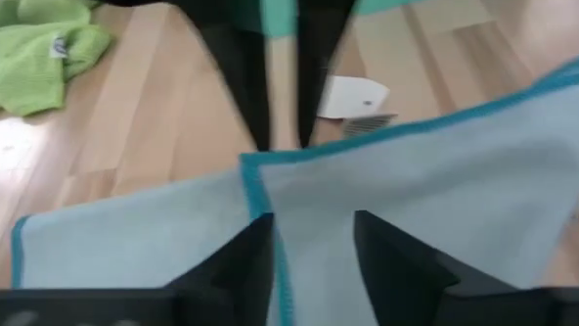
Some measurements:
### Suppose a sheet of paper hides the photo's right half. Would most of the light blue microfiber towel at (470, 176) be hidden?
yes

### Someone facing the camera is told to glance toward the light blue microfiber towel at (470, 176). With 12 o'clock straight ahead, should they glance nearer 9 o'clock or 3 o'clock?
9 o'clock

